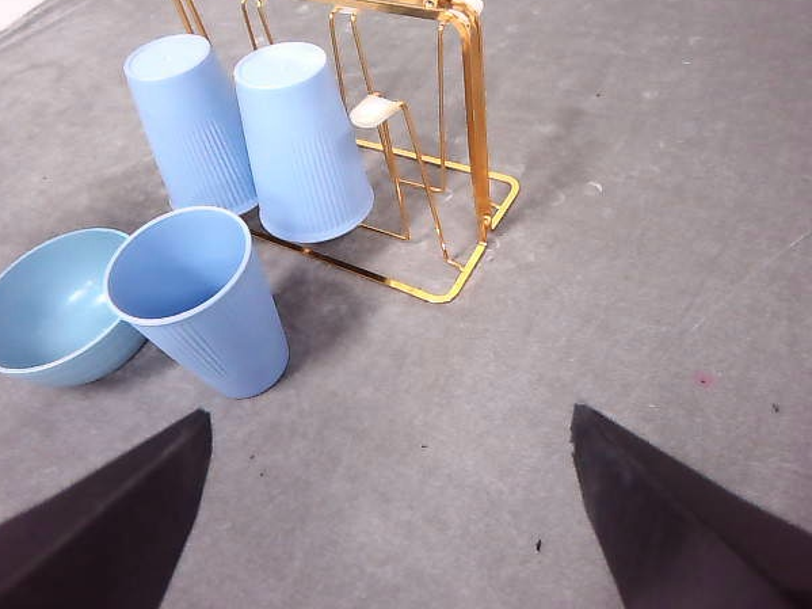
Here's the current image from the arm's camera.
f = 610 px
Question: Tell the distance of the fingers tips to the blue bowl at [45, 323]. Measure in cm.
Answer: 40.5

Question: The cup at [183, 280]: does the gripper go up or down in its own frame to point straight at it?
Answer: down

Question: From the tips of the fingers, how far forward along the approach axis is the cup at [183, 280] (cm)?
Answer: 24.6

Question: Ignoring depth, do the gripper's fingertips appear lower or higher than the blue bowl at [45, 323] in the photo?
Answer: lower

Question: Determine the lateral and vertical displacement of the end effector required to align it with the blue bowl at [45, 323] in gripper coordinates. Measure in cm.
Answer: 24.8 left; 11.6 down

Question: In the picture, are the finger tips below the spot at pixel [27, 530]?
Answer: no

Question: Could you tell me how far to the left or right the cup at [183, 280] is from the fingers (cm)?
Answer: 12.6 left

